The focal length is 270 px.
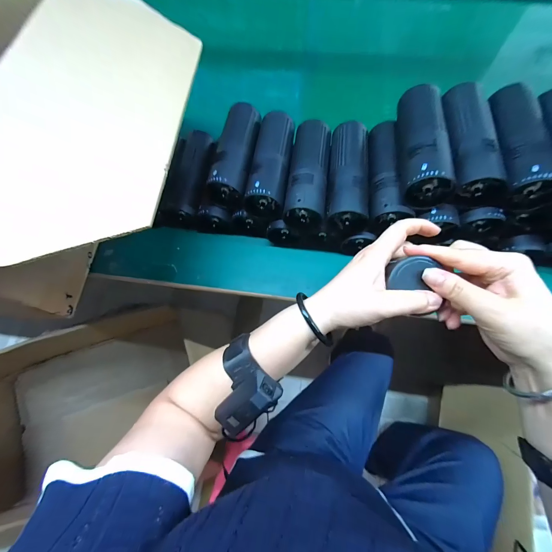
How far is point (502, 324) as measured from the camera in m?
0.206

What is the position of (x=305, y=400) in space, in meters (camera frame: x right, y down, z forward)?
(0.057, 0.239, 0.523)

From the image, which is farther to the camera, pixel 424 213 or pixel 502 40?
pixel 502 40

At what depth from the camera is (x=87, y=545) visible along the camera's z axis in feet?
0.510

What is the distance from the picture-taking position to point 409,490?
490 mm

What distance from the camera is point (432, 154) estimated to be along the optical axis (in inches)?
11.80

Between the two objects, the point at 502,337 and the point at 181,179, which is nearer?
the point at 502,337

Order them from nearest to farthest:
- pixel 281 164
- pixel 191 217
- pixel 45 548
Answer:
pixel 45 548 → pixel 281 164 → pixel 191 217

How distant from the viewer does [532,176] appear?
0.292 meters

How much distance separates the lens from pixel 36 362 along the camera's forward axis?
0.810m

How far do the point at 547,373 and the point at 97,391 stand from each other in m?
1.154

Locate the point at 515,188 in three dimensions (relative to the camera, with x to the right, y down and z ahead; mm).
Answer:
(266, -97, 301)

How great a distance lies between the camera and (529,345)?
199mm

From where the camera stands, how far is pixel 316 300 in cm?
26.6

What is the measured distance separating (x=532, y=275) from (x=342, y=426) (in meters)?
0.403

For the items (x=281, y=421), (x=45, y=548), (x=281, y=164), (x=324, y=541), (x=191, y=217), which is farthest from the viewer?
(x=281, y=421)

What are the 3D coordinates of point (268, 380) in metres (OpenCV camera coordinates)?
(-0.007, 0.096, 0.249)

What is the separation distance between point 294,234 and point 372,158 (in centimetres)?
15.4

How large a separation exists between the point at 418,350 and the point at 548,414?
107.7cm

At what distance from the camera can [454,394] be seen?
729 mm

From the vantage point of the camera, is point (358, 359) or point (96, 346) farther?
point (96, 346)

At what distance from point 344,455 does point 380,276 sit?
38.6 centimetres

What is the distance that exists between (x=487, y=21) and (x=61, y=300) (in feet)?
7.947
